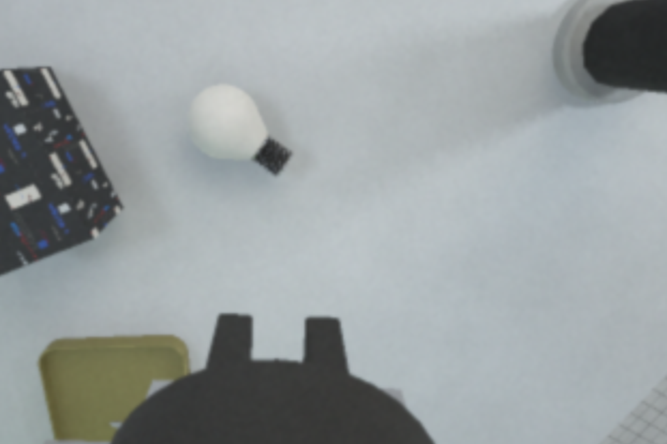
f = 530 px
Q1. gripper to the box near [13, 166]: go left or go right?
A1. Should be left.

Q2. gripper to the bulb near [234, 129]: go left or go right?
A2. Should be left.

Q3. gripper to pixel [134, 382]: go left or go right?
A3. Should be left.

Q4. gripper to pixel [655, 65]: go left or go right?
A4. Should be right.

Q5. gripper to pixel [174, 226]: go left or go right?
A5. Should be left.

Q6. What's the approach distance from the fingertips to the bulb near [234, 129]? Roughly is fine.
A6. 10 in along the approach axis.

